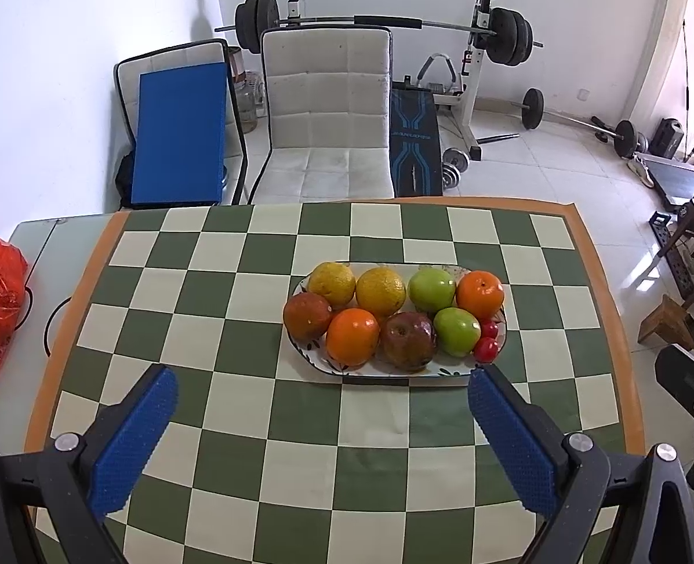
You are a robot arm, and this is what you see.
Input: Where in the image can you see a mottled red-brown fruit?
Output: (x=409, y=341)
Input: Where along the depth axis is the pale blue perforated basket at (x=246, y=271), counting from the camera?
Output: pale blue perforated basket not visible
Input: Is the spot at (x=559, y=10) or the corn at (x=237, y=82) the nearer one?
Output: corn not visible
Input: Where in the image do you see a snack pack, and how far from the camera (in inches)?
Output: snack pack not found
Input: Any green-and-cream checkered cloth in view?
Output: yep
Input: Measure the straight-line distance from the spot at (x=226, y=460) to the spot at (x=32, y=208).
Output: 30.8 inches
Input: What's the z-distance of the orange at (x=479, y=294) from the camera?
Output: 16.0 inches
